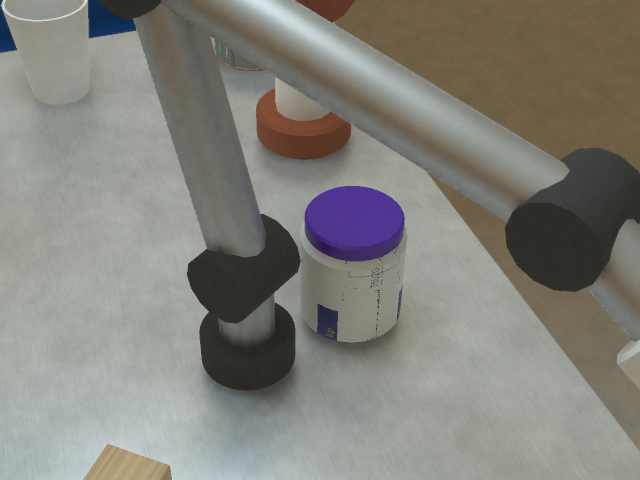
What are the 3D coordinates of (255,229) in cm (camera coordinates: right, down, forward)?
(-4.5, -0.7, 66.3)

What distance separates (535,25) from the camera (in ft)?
9.383

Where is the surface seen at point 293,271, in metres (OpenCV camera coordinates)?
(-0.019, 0.023, 0.700)

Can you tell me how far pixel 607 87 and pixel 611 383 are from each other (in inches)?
42.42

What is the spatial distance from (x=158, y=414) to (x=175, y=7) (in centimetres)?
30.9

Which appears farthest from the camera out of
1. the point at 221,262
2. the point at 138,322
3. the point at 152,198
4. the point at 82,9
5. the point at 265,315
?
the point at 82,9

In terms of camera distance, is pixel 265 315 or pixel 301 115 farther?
pixel 301 115

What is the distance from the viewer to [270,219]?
2.270ft

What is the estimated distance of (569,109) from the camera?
2.517 meters

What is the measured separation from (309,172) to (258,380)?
283 millimetres

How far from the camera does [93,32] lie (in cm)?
223.6

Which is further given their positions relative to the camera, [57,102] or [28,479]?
[57,102]

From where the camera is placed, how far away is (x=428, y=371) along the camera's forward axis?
74.9 centimetres

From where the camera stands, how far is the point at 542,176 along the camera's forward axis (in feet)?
1.672

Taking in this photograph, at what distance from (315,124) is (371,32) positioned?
1940 mm

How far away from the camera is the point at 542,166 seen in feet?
1.679

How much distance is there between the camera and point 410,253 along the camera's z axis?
85.4 cm
